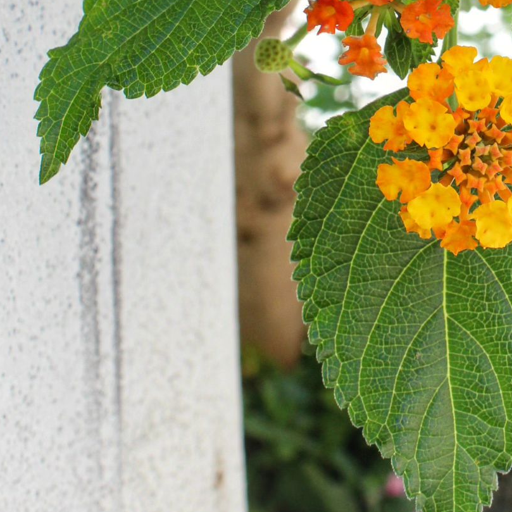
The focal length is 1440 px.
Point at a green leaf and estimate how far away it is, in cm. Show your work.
Pixel: (430, 327)
Endpoints: (328, 126), (505, 471)
Span in pixels = sqrt((505 - 328)**2 + (471 - 126)**2) = 388 px
Real span ~ 6.5 cm
Distance from the camera = focal length * real span / span in pixels = 1440 * 6.5 / 388 = 24.1 cm
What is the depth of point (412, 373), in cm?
24.0
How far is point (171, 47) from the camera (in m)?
0.228
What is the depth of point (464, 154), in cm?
23.2
